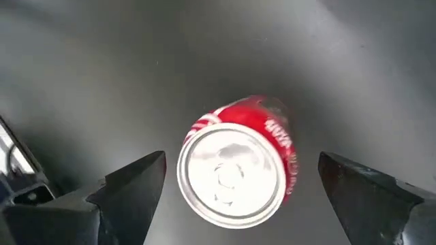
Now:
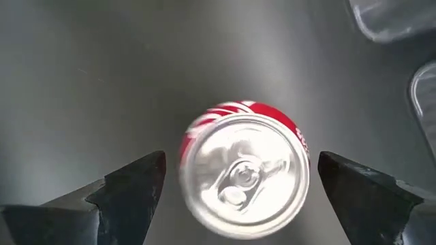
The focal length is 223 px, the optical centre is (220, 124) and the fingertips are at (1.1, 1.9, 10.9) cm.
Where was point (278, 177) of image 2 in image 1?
[259, 178]
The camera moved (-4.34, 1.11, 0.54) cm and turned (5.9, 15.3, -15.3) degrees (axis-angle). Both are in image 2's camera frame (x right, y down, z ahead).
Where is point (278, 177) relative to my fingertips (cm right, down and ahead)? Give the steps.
Match in image 1: (259, 178)
Lens distortion: small
With the camera's turn undone = (259, 178) rotated by (-5.9, -15.3, 15.3) degrees = (181, 203)
Disparity in x = 181 - 278 = -97 px
Pixels from centre = 181 - 220 = -39 px
Depth = (focal length * move right - pixels from centre * move ahead) / disparity = (223 * (-4.34) - (-39) * 0.54) / (-97) = (-967.82 - (-21.06)) / (-97) = -946.76 / (-97) = 9.8 cm
Right of the camera = (x - centre x) * depth / focal length = (278 - 220) * 9.8 / 223 = 2.5 cm
Down from the camera = (y - centre y) * depth / focal length = (177 - 124) * 9.8 / 223 = 2.3 cm
From the fingertips = (right, down, depth) - fingertips = (2.5, 2.3, 9.8) - (1.1, 1.9, 10.9) = (1.4, 0.4, -1.1) cm
Between the fingers? yes
